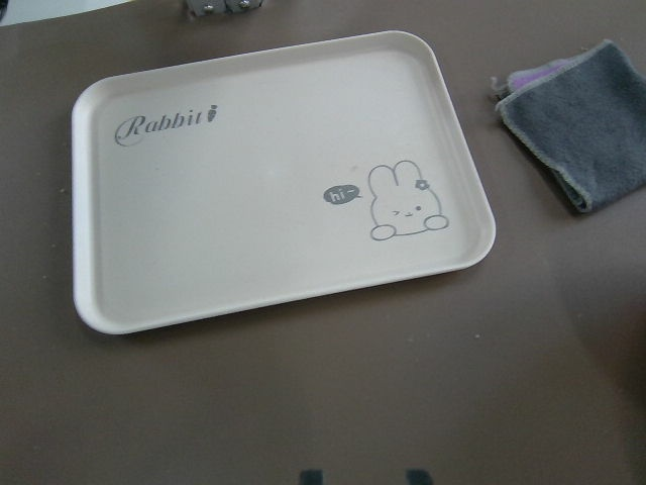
Q1. Under 0.6 m from the camera, pixel x=242, y=167?
A1. Yep

Q2. How far back from the lens is pixel x=540, y=377?
A2. 0.314 m

Q3. So how far is pixel x=242, y=167 from pixel x=611, y=367?
A3. 0.303 m

Q4. pixel x=114, y=34 vs pixel x=443, y=334, which is further away
A4. Pixel x=114, y=34

Q5. Pixel x=540, y=377 from pixel x=202, y=190, distance?
A5. 0.281 m

Q6. Find the distance between pixel x=221, y=257 and the camera.
A6. 0.349 m

Q7. Work out whether pixel x=202, y=190 or pixel x=611, y=367 is the more distant one.
A7. Pixel x=202, y=190

